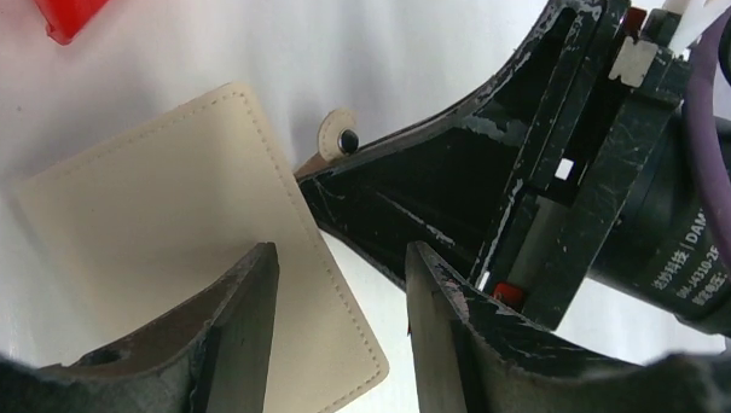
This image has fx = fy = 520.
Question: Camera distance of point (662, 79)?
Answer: 11.3 cm

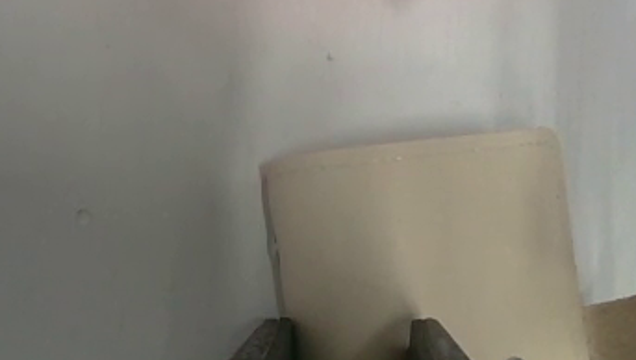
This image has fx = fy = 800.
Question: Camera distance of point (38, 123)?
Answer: 13.4 cm

